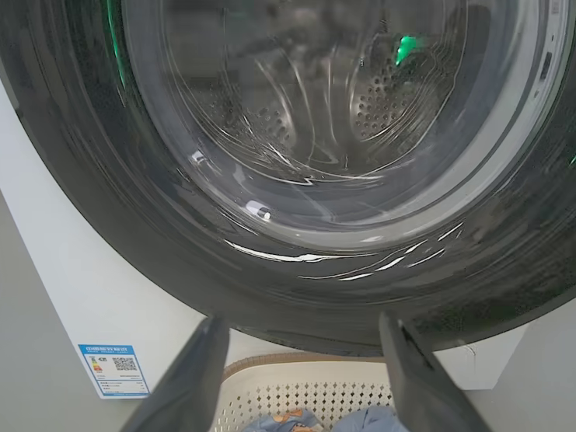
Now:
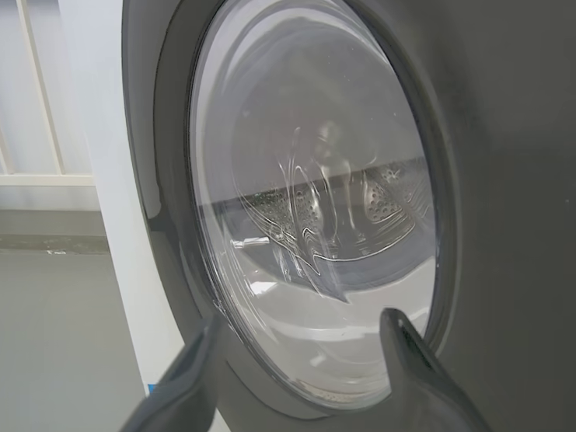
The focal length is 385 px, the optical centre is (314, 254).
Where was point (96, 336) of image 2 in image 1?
[36, 281]
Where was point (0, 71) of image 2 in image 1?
out of view
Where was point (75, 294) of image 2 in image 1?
[13, 232]
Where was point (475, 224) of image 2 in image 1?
moved
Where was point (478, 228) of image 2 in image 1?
moved
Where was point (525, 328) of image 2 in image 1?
moved
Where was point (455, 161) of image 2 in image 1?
moved
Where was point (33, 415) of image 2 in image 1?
out of view
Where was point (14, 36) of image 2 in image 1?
out of view
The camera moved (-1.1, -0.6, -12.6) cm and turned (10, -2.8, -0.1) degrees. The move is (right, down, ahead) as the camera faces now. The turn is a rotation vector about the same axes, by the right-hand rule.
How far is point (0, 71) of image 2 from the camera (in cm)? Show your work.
Same point in image 1: out of view, so can't triangulate
Estimated depth ≈ 108.0 cm
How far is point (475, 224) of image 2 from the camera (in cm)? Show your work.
Same point in image 1: it moved, so can't triangulate
Estimated depth ≈ 12.2 cm
